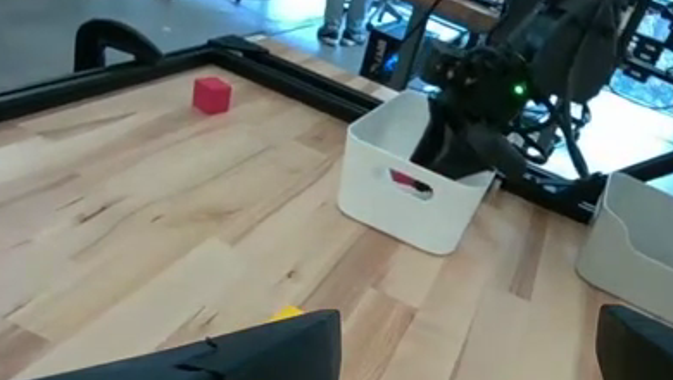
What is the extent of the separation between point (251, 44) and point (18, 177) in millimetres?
436

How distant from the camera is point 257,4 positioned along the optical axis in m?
4.248

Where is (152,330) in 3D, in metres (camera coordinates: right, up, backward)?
(-0.118, -0.092, -0.378)

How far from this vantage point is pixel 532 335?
17.88 inches

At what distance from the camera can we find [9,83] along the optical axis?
239.1 cm

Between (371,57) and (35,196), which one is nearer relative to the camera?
(35,196)

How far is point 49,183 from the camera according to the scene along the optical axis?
485 mm

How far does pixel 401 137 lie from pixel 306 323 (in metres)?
0.571

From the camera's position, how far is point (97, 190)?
0.494 m

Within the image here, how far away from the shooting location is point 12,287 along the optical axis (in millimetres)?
383

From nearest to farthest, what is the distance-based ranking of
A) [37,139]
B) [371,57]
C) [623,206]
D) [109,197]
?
[109,197] < [37,139] < [623,206] < [371,57]

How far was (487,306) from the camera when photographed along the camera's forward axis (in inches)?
18.79

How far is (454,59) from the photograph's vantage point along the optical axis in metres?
0.480

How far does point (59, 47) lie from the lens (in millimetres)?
2793

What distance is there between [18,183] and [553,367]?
45.0 cm

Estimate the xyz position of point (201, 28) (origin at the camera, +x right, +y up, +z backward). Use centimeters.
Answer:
(-77.3, 94.1, -351.7)

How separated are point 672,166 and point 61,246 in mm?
634

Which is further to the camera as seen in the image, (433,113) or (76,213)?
(433,113)

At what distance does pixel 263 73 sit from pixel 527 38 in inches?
16.28

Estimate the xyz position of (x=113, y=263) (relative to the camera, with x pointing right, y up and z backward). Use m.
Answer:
(-0.157, -0.053, -0.422)

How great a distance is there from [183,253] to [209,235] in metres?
0.032

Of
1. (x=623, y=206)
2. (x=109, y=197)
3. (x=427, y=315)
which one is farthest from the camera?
(x=623, y=206)

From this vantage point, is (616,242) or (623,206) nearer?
(616,242)
